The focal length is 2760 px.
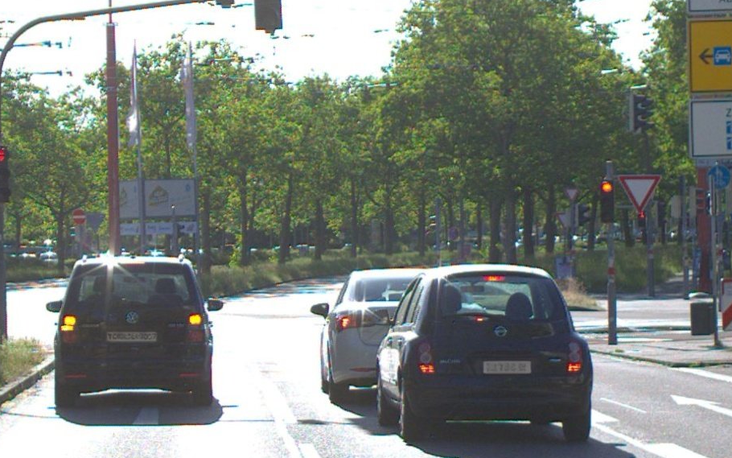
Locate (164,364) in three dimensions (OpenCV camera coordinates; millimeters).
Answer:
(-2147, 1430, 29292)

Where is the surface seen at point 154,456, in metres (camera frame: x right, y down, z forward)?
(-1.71, 1.83, 22.21)

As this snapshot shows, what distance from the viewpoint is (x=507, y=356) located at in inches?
924

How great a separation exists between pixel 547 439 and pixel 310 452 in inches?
102

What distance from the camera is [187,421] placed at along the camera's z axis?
27.0 meters

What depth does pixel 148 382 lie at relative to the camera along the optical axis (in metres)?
29.3

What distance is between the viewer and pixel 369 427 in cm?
2636

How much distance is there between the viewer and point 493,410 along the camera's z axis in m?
23.4

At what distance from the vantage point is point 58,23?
39.2 meters

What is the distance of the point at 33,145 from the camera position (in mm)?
35997

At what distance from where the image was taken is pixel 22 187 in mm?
38995

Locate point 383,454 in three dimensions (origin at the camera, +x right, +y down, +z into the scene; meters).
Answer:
(0.15, 1.88, 23.13)

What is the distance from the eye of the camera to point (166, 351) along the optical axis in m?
29.4
